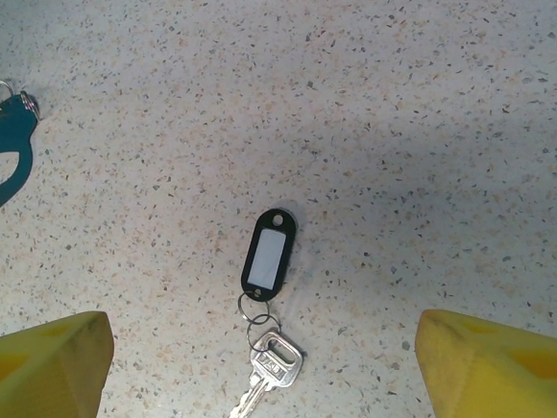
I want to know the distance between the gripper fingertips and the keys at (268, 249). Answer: 10.5 cm
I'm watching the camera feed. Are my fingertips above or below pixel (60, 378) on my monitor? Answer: above
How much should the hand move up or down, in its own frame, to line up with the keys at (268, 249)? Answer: 4.3 cm down
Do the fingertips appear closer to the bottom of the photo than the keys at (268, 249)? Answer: yes
